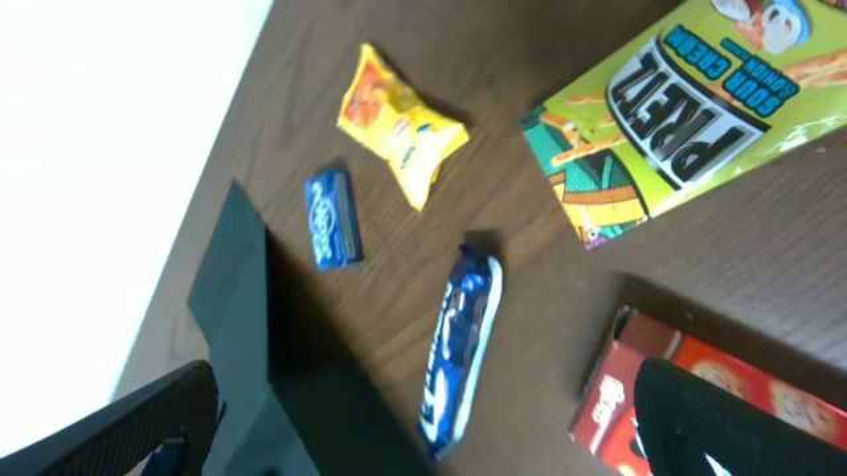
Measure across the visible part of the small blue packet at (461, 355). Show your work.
Actual size ≈ 3.3 cm
Edge pixels: (430, 348), (480, 360)
Size in pixels = √((480 − 430)² + (360 − 348)²) = 51 px
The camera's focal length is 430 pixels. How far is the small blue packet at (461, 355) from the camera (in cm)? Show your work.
Distance = focal length × actual size / size in pixels = 430 × 3.3 / 51 = 27.8 cm
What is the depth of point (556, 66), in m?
0.246
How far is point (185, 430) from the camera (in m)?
0.084
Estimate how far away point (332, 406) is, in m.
0.321
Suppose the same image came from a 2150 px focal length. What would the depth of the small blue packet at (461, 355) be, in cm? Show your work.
Distance = focal length × actual size / size in pixels = 2150 × 3.3 / 51 = 139.1 cm
